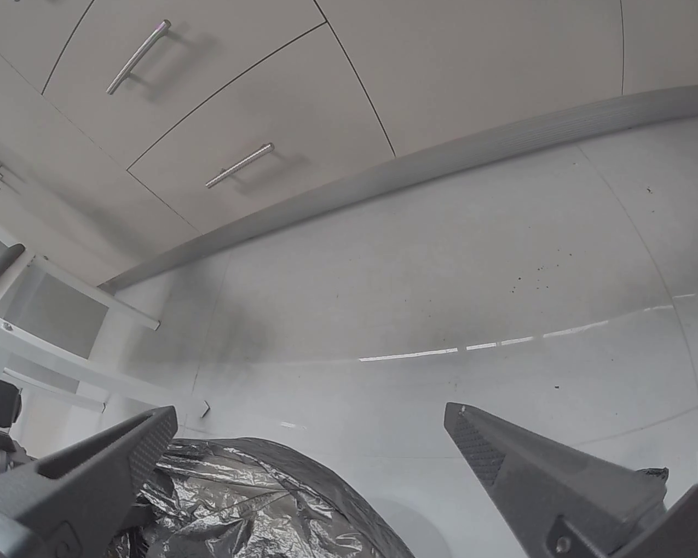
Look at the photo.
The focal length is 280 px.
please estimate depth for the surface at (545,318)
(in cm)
~32.4 centimeters
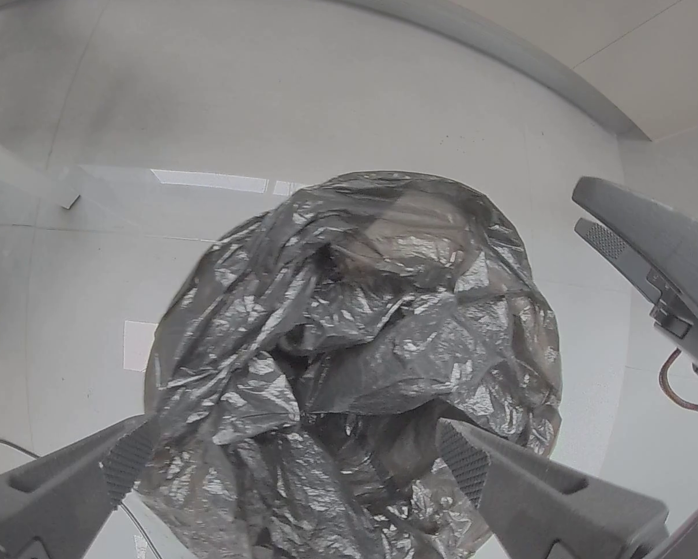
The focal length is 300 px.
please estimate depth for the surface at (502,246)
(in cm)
~17.1 centimeters
